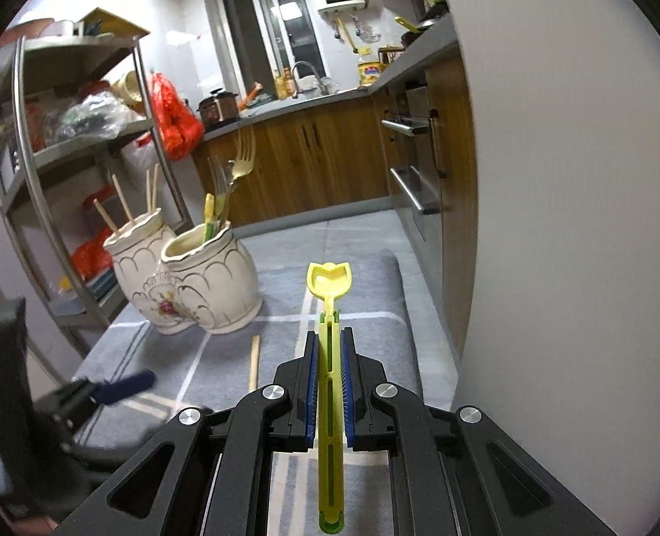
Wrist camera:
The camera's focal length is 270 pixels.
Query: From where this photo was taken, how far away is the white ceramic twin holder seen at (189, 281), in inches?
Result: 8.8 inches
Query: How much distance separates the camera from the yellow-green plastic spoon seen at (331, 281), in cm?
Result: 14.9 centimetres
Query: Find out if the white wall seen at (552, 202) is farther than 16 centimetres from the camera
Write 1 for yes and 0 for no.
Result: 0
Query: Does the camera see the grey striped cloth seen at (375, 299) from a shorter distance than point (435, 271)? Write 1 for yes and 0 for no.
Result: 1
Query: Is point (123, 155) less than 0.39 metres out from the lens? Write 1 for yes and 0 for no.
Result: 0
